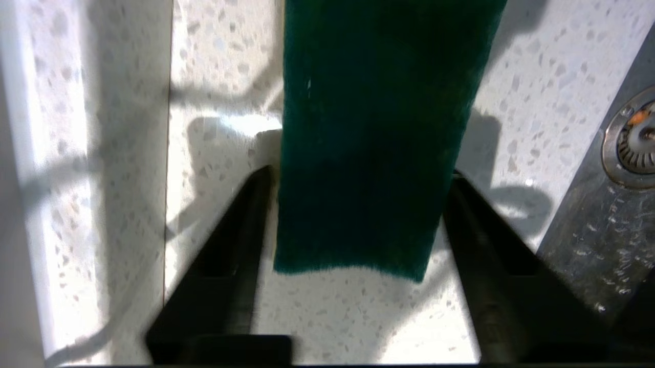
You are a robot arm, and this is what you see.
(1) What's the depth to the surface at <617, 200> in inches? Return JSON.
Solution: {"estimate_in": 14.7}
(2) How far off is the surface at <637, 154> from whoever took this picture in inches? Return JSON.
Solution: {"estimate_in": 14.1}
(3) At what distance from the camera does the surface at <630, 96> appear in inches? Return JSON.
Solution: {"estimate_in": 13.5}
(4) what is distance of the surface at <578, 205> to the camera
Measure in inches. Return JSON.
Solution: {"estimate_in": 14.8}
